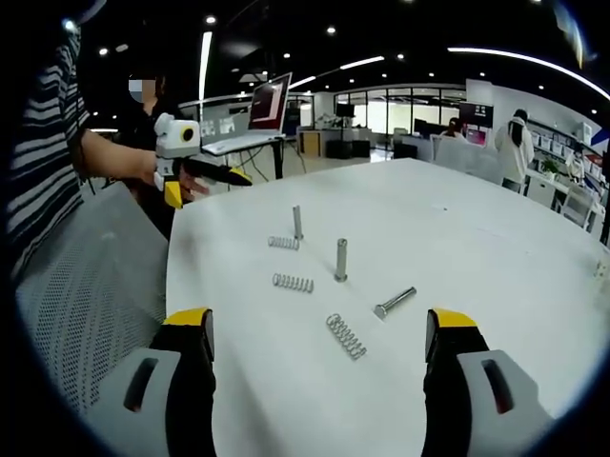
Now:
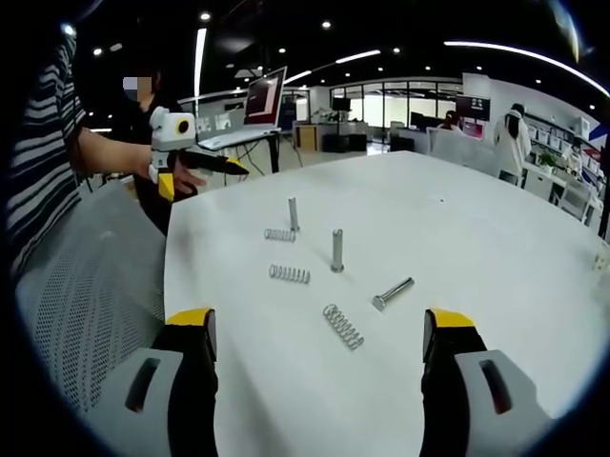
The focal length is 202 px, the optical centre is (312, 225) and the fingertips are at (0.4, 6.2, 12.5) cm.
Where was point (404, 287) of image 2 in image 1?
[406, 296]
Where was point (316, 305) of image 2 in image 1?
[319, 314]
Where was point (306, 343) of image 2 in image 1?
[309, 352]
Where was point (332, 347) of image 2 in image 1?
[334, 357]
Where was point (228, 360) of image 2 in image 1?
[228, 367]
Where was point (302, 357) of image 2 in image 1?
[304, 366]
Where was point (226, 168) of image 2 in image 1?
[229, 179]
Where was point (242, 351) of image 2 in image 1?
[243, 358]
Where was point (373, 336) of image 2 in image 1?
[375, 346]
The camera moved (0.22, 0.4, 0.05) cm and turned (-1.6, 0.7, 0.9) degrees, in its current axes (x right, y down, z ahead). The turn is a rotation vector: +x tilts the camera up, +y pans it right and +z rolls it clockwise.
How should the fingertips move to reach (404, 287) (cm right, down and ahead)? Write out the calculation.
Same point in image 1: (406, 296)
Lens distortion: too large to triangulate
Depth ≈ 21.8 cm
Right of the camera ≈ 11.0 cm
Down from the camera ≈ 7.6 cm
From the fingertips = (right, down, depth) − fingertips = (11.0, 7.6, 21.8) − (0.4, 6.2, 12.5) = (10.6, 1.4, 9.3) cm
Between the fingers? no
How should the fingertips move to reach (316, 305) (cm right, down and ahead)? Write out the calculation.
Same point in image 1: (319, 314)
Lens distortion: small
Without the rotation = (319, 314) rotated by (1.6, -0.7, -0.9) degrees = (318, 307)
Disparity in x = 318 − 316 = 2 px, too small to triangulate
Depth ≈ 21.0 cm
Right of the camera ≈ 0.5 cm
Down from the camera ≈ 8.8 cm
From the fingertips = (right, down, depth) − fingertips = (0.5, 8.8, 21.0) − (0.4, 6.2, 12.5) = (0.1, 2.6, 8.5) cm
Between the fingers? no
